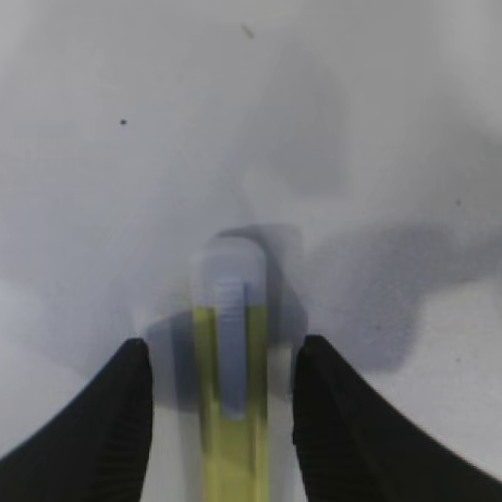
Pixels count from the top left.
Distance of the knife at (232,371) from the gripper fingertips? 1.0 cm
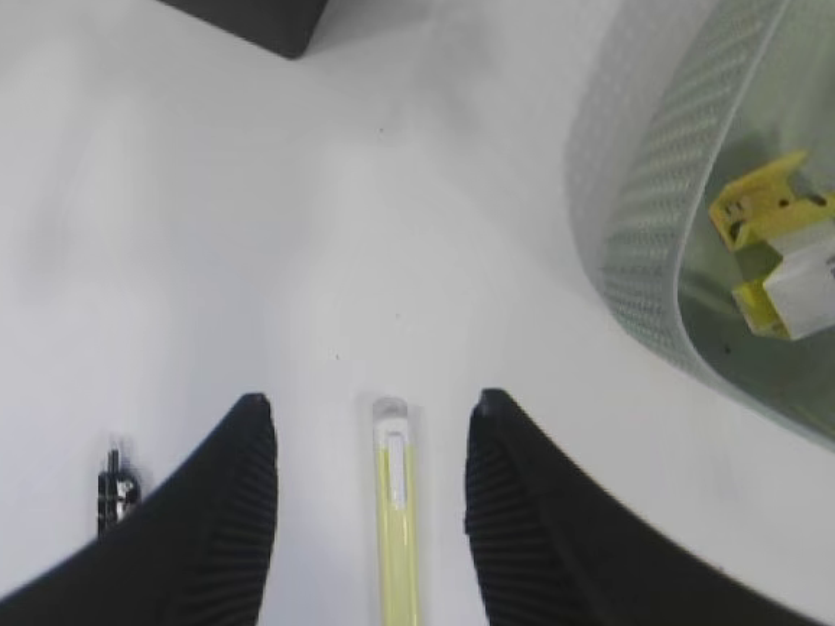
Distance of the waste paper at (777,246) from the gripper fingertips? 24.1 cm
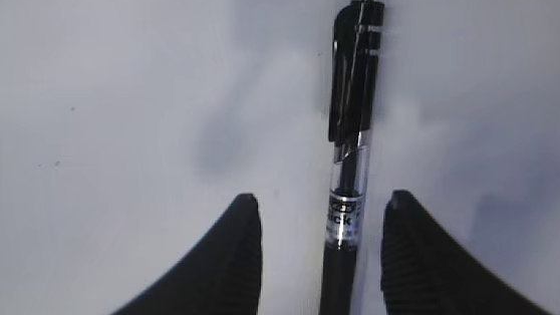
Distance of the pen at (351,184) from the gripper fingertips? 4.9 cm
